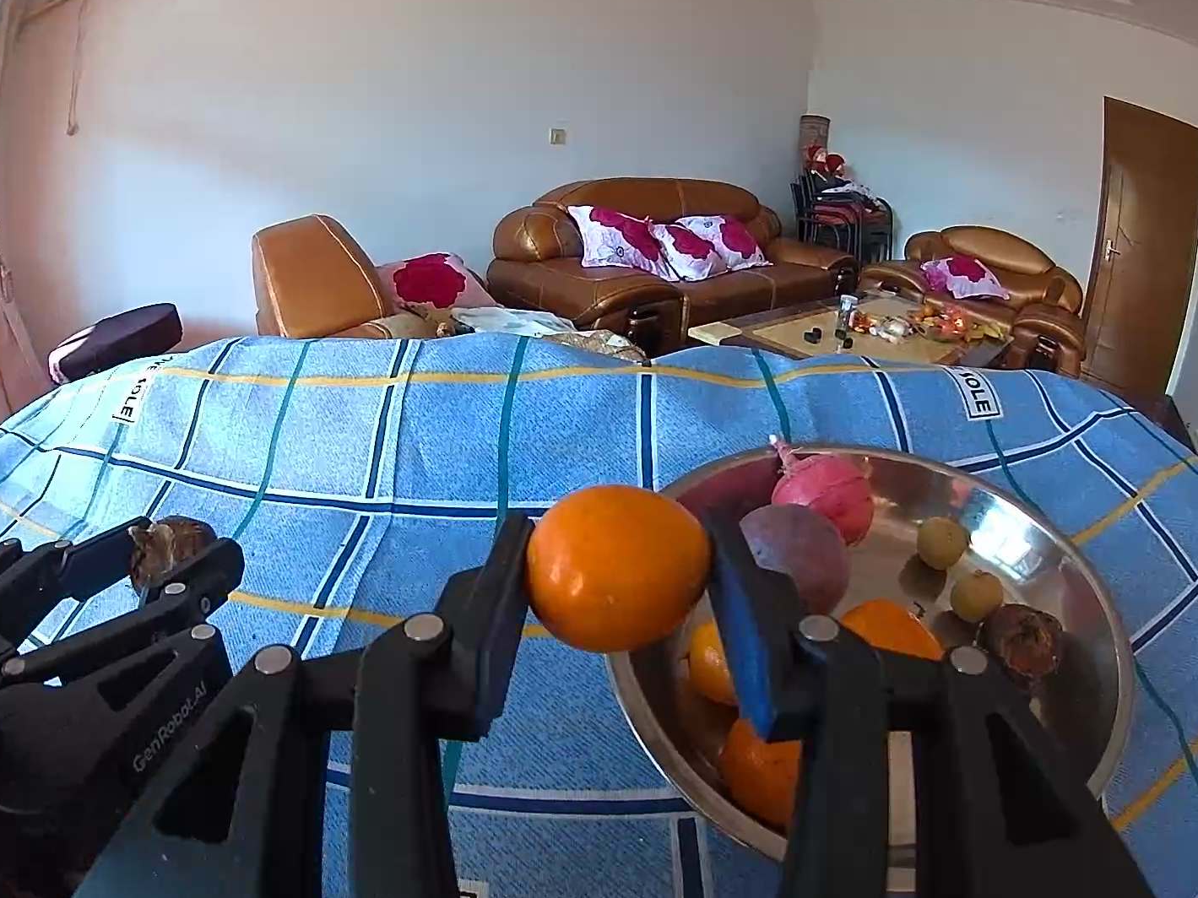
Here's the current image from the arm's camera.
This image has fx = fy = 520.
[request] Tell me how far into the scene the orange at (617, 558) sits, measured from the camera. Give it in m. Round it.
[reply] approx. 0.09m
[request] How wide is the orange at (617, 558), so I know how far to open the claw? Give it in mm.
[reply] approx. 36mm
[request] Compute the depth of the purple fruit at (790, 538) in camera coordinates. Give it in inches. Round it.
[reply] approx. 7in
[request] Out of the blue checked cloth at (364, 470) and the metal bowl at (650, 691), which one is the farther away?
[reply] the blue checked cloth
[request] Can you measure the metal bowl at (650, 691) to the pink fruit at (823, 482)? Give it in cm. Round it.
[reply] approx. 13cm
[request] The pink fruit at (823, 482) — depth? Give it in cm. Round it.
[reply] approx. 22cm
